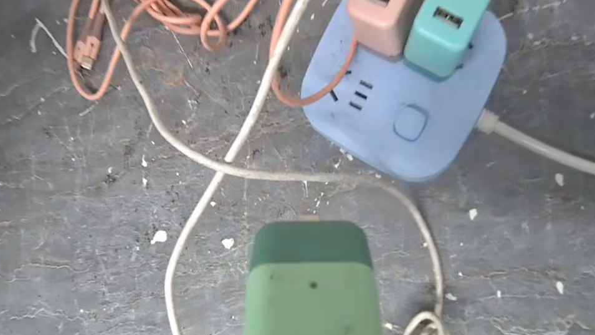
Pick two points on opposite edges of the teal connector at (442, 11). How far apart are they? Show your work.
Real span ~ 2.5 cm
Opposite edges: (423, 2), (476, 27)
Span in pixels = sqrt((476 - 423)**2 + (27 - 2)**2) = 59 px
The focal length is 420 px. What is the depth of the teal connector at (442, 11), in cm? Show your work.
Distance from the camera = focal length * real span / span in pixels = 420 * 2.5 / 59 = 17.8 cm
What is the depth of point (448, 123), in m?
0.23
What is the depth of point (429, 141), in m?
0.23
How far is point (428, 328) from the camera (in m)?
0.25
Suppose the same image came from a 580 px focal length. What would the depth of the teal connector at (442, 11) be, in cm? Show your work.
Distance from the camera = focal length * real span / span in pixels = 580 * 2.5 / 59 = 24.6 cm
